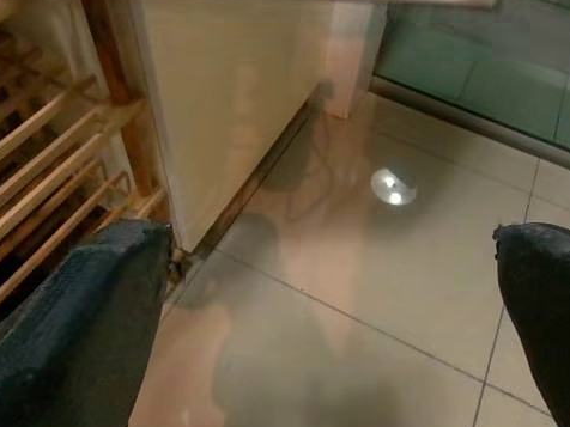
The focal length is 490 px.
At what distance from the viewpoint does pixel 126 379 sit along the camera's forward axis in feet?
0.260

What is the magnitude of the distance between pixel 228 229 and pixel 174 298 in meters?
0.169

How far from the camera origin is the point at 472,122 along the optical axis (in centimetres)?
112.0

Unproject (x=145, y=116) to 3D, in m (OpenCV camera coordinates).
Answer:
(-0.160, -0.112, 0.558)

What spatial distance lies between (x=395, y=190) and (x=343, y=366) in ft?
1.253

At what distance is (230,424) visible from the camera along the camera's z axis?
2.564 ft

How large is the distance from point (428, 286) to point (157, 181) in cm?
52.3

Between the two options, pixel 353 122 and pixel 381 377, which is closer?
pixel 381 377

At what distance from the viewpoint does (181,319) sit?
2.800 feet

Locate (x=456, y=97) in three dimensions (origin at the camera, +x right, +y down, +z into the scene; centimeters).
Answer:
(40.9, -27.6, 112.5)

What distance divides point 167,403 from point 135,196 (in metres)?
0.347

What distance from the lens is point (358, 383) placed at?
2.699 ft

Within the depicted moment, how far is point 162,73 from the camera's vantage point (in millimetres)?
527

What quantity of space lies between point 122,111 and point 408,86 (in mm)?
811

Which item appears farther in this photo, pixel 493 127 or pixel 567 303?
pixel 493 127

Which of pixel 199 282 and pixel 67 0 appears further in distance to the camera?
pixel 199 282

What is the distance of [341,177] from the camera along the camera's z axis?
40.57 inches

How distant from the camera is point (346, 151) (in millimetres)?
1080

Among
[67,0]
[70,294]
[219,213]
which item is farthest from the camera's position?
[219,213]

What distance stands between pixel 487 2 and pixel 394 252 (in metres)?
0.751

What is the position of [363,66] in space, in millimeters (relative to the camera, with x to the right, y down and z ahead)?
(173, -324, 1048)

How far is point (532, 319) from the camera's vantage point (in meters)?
0.086

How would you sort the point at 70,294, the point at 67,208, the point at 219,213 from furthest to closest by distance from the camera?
the point at 219,213, the point at 67,208, the point at 70,294
